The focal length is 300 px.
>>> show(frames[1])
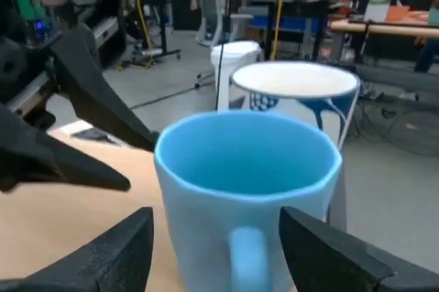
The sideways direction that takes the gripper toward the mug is right.
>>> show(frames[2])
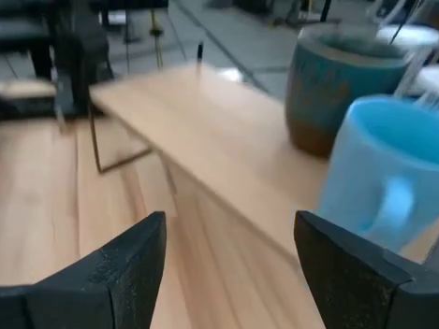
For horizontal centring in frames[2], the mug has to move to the left.
